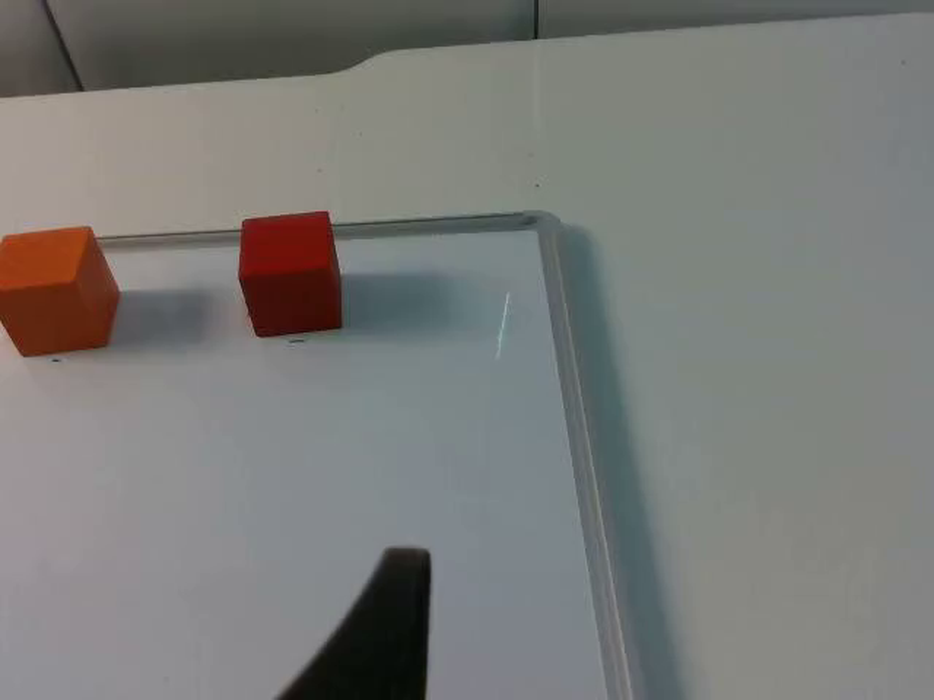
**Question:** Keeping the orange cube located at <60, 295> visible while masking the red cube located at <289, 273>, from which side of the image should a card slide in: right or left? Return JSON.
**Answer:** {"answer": "right"}

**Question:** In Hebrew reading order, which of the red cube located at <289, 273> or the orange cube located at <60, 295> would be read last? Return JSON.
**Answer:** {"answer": "the orange cube"}

